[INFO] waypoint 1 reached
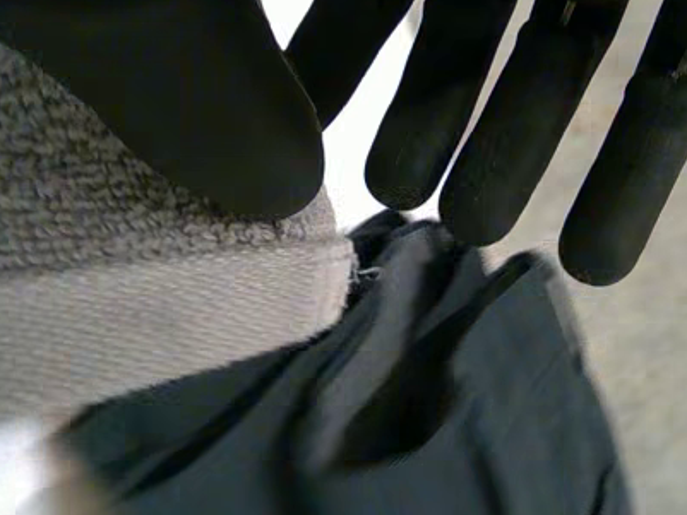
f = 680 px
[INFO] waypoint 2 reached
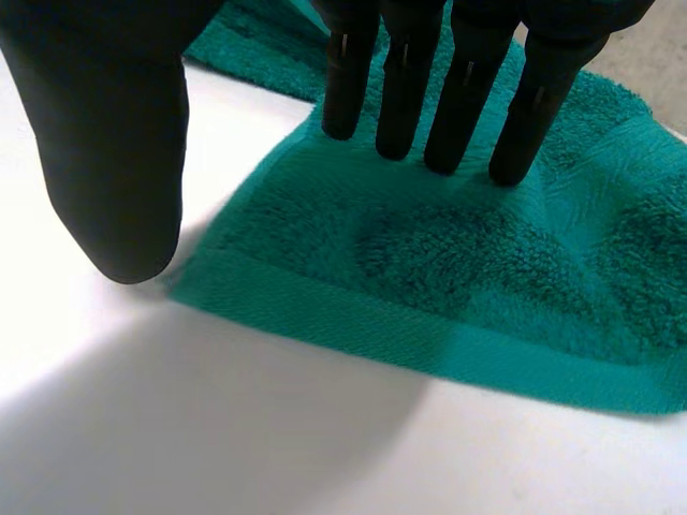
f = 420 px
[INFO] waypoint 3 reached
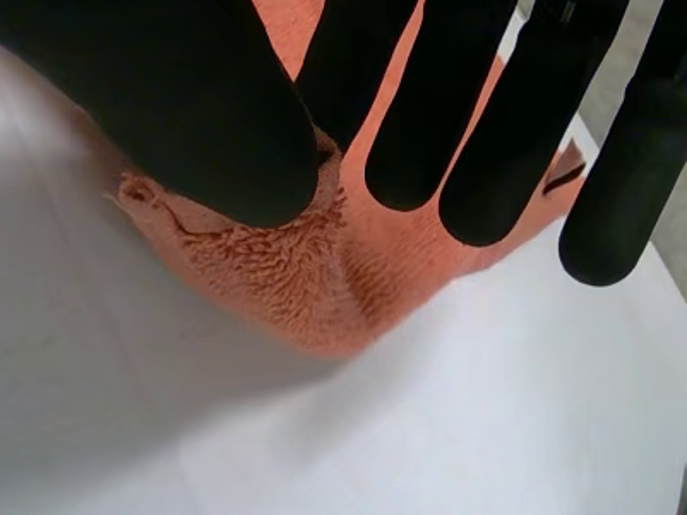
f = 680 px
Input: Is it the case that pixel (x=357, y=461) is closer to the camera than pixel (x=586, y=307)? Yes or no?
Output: Yes.
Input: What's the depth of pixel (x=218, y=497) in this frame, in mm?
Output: Roughly 155 millimetres.
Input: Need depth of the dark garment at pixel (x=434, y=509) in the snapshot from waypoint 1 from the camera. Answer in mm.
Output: About 139 millimetres.
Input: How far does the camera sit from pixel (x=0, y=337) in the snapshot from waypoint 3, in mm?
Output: Roughly 138 millimetres.
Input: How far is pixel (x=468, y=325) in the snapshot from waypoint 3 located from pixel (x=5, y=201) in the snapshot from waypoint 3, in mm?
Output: Straight line: 174 millimetres.
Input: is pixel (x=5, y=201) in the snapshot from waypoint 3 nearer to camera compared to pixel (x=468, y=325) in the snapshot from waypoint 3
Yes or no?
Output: Yes.
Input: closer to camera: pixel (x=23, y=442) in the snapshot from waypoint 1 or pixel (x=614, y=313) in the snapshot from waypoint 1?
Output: The nearer one is pixel (x=23, y=442) in the snapshot from waypoint 1.
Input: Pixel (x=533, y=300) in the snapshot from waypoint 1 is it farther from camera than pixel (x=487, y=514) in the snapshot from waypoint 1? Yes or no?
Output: Yes.
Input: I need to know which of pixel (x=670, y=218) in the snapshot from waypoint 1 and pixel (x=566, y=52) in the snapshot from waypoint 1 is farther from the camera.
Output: The more distant is pixel (x=670, y=218) in the snapshot from waypoint 1.
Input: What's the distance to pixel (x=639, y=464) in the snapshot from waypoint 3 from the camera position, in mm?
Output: Maybe 329 millimetres.
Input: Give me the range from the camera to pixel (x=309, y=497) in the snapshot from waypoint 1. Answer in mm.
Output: It's 143 millimetres away.
